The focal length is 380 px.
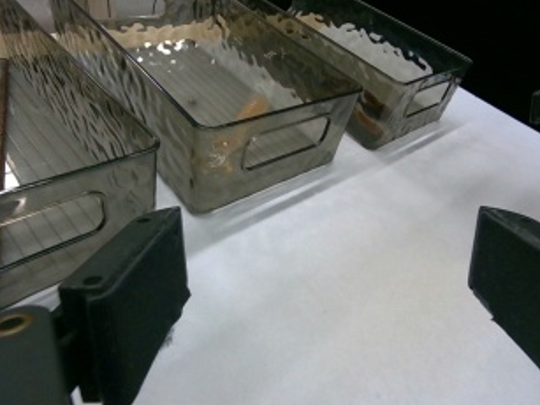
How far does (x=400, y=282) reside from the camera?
0.267 meters

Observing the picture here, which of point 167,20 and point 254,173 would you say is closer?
point 254,173

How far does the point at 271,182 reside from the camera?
307 mm

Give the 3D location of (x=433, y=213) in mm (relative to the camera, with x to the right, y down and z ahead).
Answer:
(146, 10, 329)

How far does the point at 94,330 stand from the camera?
0.069 meters

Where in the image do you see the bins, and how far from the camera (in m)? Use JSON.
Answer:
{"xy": [217, 103], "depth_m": 0.385}

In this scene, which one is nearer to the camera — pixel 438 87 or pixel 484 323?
pixel 484 323

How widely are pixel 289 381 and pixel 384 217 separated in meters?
0.161

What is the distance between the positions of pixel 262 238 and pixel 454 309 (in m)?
0.144

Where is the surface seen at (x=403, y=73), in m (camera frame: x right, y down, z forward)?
(0.172, -0.166, 0.476)

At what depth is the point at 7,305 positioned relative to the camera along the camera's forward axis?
0.205m

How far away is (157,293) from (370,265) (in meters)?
0.213

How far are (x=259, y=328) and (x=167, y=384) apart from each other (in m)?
0.057

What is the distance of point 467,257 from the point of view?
29.7 centimetres

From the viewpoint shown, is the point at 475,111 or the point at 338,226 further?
the point at 475,111

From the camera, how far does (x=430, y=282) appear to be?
27.2 centimetres

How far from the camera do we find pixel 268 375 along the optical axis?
0.205m

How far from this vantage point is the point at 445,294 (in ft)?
0.874
